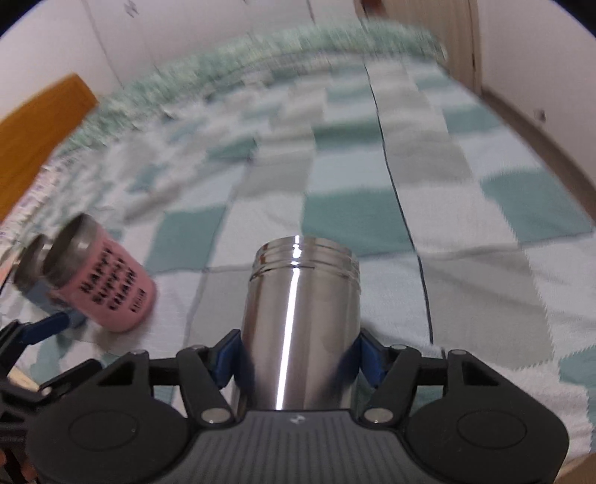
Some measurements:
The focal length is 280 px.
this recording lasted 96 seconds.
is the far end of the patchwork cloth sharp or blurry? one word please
blurry
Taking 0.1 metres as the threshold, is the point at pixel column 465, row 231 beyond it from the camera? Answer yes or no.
yes
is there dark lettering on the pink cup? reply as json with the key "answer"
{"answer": "yes"}
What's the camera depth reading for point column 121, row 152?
roughly 0.682 metres
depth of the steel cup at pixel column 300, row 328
roughly 0.105 metres
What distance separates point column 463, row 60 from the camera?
roughly 1.301 metres
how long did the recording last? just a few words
96 seconds
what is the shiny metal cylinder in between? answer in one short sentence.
it's between the two jaws of the black and blue gripper.
